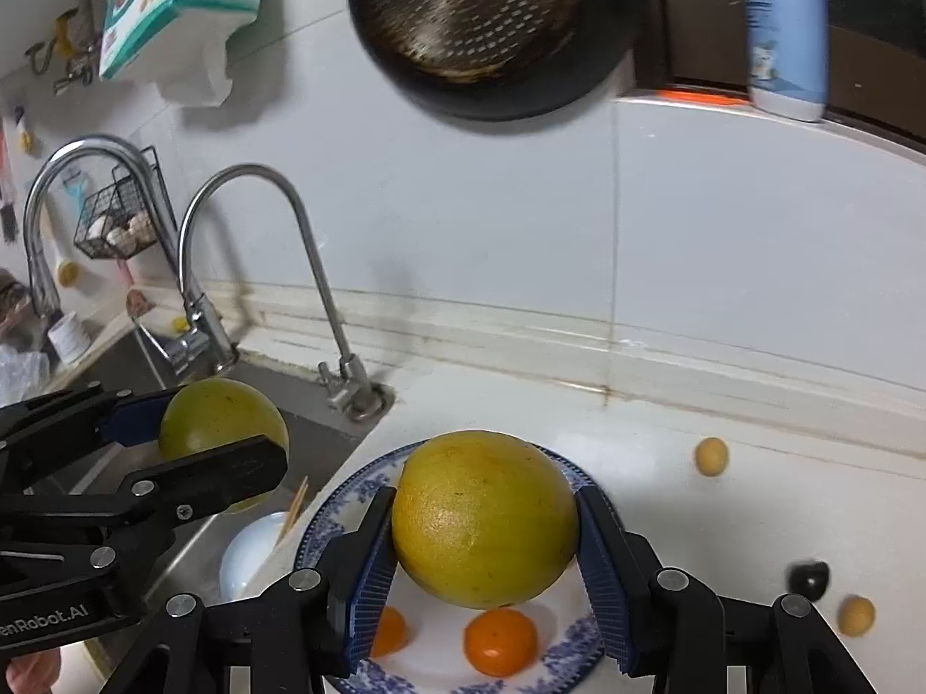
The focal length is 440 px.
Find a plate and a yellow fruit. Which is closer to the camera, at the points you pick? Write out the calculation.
Plate: pixel (427, 685), depth: about 19.6 cm
Yellow fruit: pixel (486, 519), depth: about 9.4 cm
Depths: 9.4 < 19.6
Closer: yellow fruit
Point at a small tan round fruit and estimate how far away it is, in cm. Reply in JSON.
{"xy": [711, 455], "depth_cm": 28.6}
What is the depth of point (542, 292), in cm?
36.8
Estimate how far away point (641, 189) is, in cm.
27.7
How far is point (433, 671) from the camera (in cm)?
20.5
